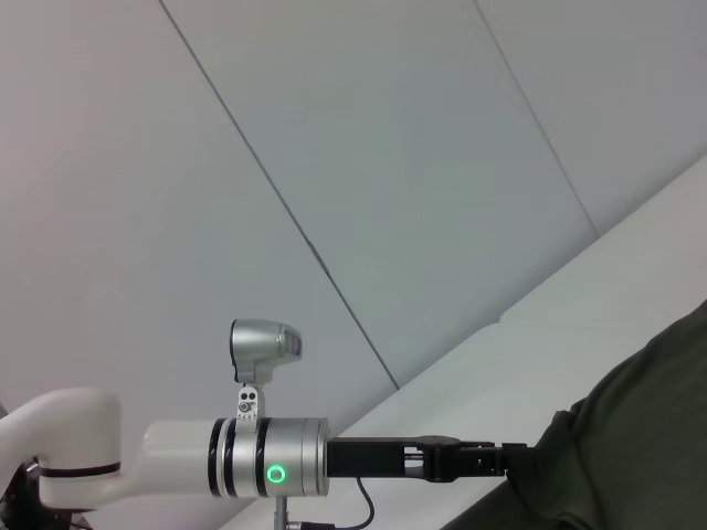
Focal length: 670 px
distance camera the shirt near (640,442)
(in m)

~0.487 metres

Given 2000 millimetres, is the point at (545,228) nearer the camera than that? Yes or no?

Yes

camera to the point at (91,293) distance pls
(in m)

~0.756 metres

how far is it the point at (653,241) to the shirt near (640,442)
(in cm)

~43.0 centimetres

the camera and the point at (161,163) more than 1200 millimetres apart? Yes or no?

No

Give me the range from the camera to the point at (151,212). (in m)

~0.775 metres

